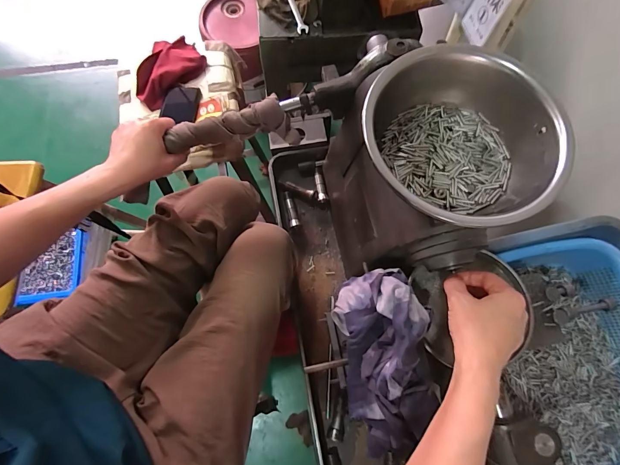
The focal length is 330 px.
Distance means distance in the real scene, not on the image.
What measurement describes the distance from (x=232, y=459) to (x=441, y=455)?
25.6 cm

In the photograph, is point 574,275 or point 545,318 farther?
point 574,275

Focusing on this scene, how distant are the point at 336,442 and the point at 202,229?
393 mm

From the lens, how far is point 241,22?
126.1cm

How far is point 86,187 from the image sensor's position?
0.365 metres

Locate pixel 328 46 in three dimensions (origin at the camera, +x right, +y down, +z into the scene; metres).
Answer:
(0.042, -0.431, 0.754)

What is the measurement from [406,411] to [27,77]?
211.5 cm

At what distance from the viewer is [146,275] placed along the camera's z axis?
1.432ft

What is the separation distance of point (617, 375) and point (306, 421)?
88.8cm

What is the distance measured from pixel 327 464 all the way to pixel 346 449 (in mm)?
39

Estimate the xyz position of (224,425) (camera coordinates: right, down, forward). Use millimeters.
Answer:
(-102, 227, 386)

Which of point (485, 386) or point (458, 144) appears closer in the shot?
point (485, 386)

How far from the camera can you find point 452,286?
1.116 feet

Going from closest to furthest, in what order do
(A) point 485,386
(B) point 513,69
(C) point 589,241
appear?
1. (A) point 485,386
2. (B) point 513,69
3. (C) point 589,241

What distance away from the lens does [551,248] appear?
19.66 inches

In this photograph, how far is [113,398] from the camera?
1.198 ft

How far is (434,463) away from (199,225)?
0.385 m

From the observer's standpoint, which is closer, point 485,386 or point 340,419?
point 485,386

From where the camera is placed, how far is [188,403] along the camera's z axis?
38.2cm

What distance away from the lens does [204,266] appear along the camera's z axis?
18.74 inches

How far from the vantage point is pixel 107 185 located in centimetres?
37.6

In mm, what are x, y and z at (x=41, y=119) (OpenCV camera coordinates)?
(-1282, -539, 1516)

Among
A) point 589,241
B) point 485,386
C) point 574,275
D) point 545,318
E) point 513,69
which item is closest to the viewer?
point 485,386
